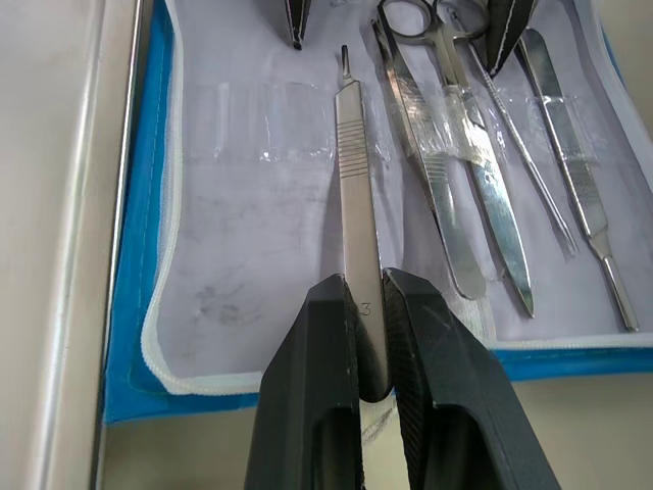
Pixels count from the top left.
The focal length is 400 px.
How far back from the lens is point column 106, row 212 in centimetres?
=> 12.1
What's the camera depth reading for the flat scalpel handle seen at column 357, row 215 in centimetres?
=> 10.8
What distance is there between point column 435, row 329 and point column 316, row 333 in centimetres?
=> 2.1
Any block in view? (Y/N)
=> N
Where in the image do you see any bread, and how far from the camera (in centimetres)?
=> not found
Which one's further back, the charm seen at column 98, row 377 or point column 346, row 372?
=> charm not visible
